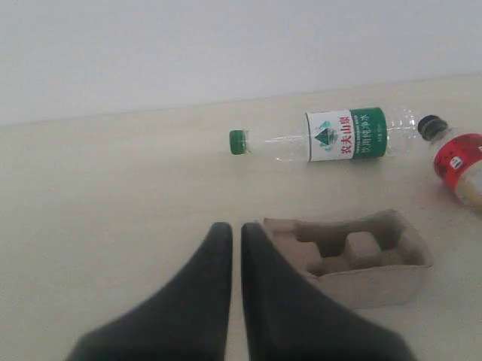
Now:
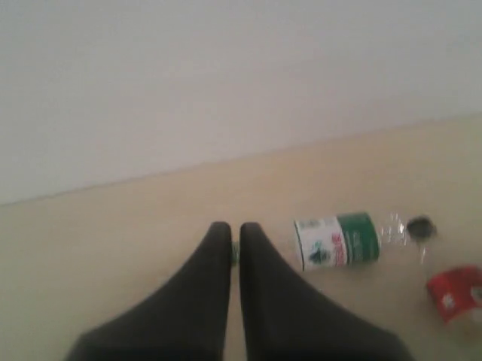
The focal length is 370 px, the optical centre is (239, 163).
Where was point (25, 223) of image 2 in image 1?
[49, 129]
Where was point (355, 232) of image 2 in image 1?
[364, 114]
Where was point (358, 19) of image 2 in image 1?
out of view
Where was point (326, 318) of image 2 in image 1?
on the gripper
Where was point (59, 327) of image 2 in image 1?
[64, 190]
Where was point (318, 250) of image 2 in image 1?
[326, 130]
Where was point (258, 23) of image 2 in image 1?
out of view
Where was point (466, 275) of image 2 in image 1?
[476, 140]
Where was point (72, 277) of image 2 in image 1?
[85, 160]
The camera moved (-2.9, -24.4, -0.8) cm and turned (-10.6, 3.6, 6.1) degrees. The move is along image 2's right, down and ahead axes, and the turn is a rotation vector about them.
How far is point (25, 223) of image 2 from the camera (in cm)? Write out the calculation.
In image 1: (49, 129)
Lens distortion: small
With the camera's turn undone = (49, 129) rotated by (10.6, -3.6, -6.1) degrees = (6, 79)
Disparity in y = 79 - 223 = -144 px
Pixels from centre = 79 - 163 = -84 px
Depth = (focal length · move down - pixels from centre · move ahead) / disparity = (370 · (-24.4) - (-84) · (-0.8)) / (-144) = (-9028 - 67.2) / (-144) = -9095.2 / (-144) = 63.2 cm
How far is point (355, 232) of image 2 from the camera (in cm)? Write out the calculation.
In image 1: (364, 114)
Lens distortion: small
With the camera's turn undone = (364, 114) rotated by (10.6, -3.6, -6.1) degrees = (334, 31)
Disparity in y = 31 - 232 = -201 px
Pixels from centre = 31 - 163 = -132 px
Depth = (focal length · move down - pixels from centre · move ahead) / disparity = (370 · (-24.4) - (-132) · (-0.8)) / (-201) = (-9028 - 105.6) / (-201) = -9133.6 / (-201) = 45.4 cm
